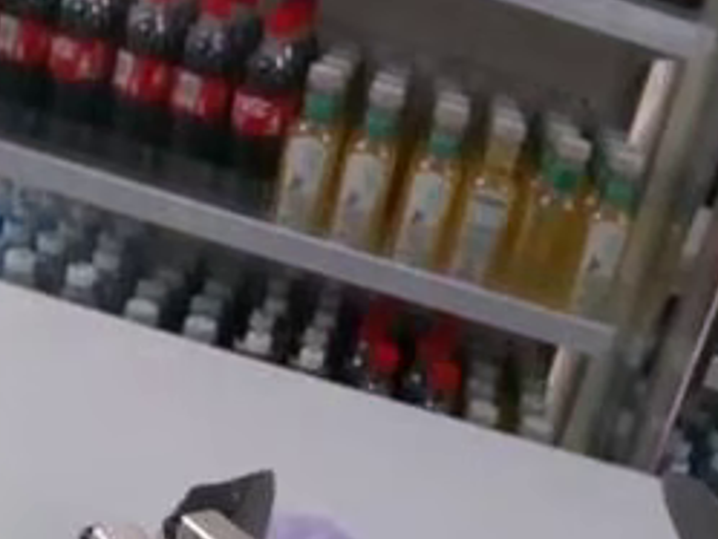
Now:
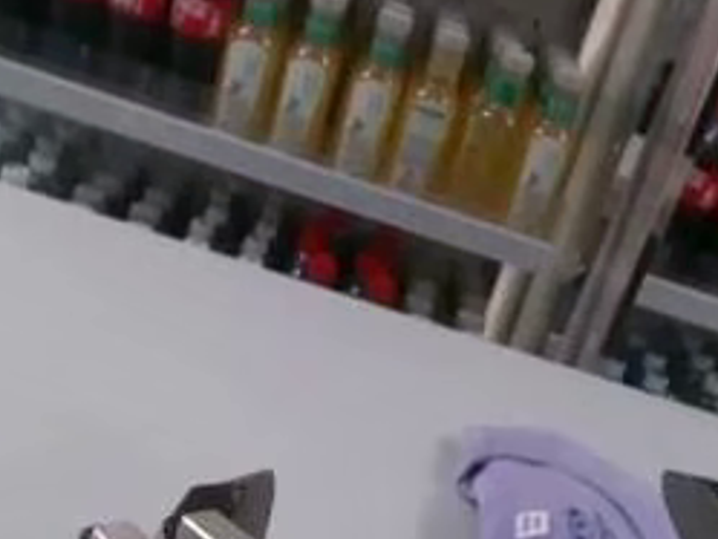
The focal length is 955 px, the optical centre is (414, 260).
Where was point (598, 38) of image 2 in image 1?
[647, 120]
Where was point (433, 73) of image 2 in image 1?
[491, 162]
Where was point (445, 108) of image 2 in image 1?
[503, 195]
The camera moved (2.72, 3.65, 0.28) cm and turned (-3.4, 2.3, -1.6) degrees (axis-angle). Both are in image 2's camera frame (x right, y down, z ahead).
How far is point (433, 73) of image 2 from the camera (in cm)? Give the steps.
Match in image 1: (491, 162)
Lens distortion: small
Without the rotation = (491, 162) rotated by (3.4, -2.3, 1.6) degrees = (456, 106)
Shift in y = 106 - 73 = 33 px
Pixels from centre = 106 - 260 = -154 px
Depth = (focal length · move down - pixels from centre · move ahead) / shift = (955 · 3.65 - (-154) · 0.28) / 33 = (3485.75 - (-43.12)) / 33 = 3528.87 / 33 = 106.9 cm
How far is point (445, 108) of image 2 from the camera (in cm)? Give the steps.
Match in image 1: (503, 195)
Lens distortion: small
Without the rotation = (503, 195) rotated by (3.4, -2.3, 1.6) degrees = (467, 140)
Shift in y = 140 - 108 = 32 px
Pixels from centre = 140 - 260 = -120 px
Depth = (focal length · move down - pixels from centre · move ahead) / shift = (955 · 3.65 - (-120) · 0.28) / 32 = (3485.75 - (-33.6)) / 32 = 3519.35 / 32 = 110.0 cm
